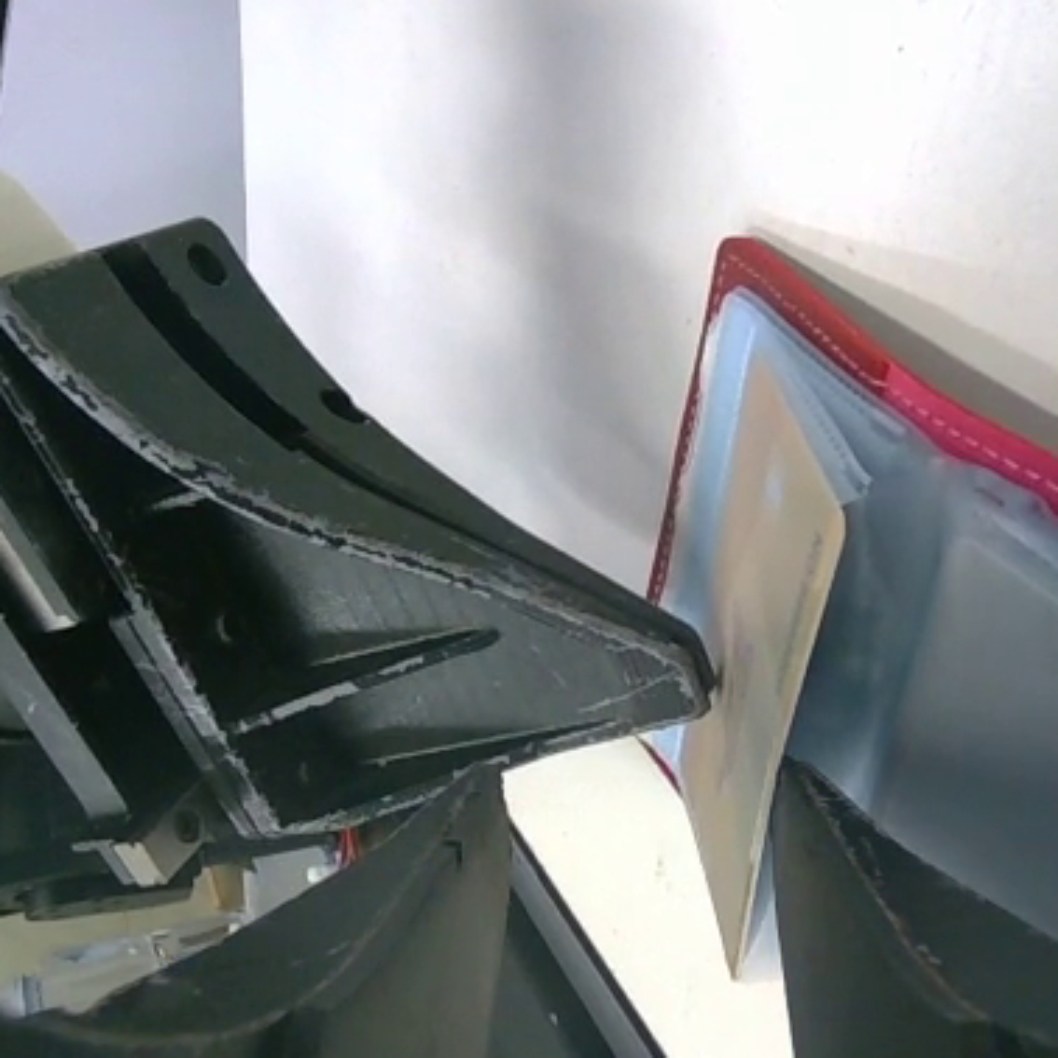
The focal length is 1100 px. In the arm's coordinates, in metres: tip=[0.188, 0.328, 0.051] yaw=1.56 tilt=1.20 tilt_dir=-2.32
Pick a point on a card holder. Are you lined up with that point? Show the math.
Card holder: pixel (1037, 712)
Going straight down, the gripper lands at: (880, 744)
Gap right in the image ≈ 0.039 m
Gap up in the image ≈ 0.015 m
Image right, in the arm's axes = (cos(yaw), sin(yaw)) = (cos(1.56), sin(1.56)) = (0.011, 1.000)
Image up, in the arm's axes = (-sin(yaw), cos(yaw)) = (-1.000, 0.011)
Move = gap right * image right + gap up * image up = 0.039 * (0.011, 1.000) + 0.015 * (-1.000, 0.011) = (-0.015, 0.039) m
New position = tip + move = (0.188, 0.328) + (-0.015, 0.039) = (0.173, 0.367) m
Length of the move = sqrt((-0.015)^2 + 0.039^2) = 0.042 m
Lined up (within 0.02 m)? 0.042 >= 0.02, so no
